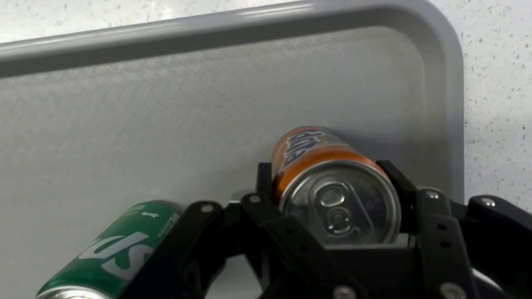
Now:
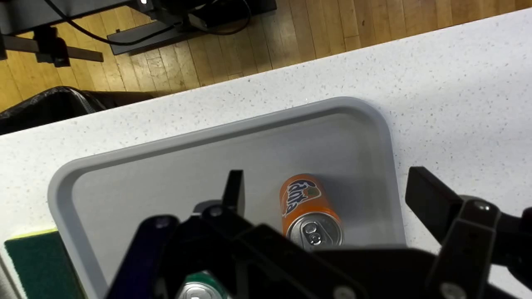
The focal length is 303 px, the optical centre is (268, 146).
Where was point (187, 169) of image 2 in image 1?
[123, 99]
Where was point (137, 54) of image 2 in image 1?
hidden
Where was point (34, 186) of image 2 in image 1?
out of view
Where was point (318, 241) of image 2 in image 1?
[344, 228]
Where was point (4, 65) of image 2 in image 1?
out of view
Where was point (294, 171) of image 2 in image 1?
[297, 119]
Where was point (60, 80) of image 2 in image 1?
hidden
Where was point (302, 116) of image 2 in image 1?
[322, 21]
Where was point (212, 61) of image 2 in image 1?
hidden
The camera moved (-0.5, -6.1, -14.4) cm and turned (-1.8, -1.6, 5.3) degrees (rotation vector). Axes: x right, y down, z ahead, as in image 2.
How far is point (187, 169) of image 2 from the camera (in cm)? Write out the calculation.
In image 1: (123, 99)
Lens distortion: small
With the camera's turn undone = (123, 99) rotated by (1.8, 1.6, -5.3) degrees = (129, 103)
Shift in y = 103 − 169 = -66 px
Pixels from centre = 103 − 146 = -43 px
Depth = (focal length × move down − pixels from centre × move ahead) ÷ shift = (303 × (-6.1) − (-43) × (-14.4)) ÷ (-66) = (-1848.3 − 619.2) ÷ (-66) = -2467.5 ÷ (-66) = 37.4 cm
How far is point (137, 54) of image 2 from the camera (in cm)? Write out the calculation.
In image 1: hidden, so can't triangulate
Depth by eye ≈ 119.1 cm
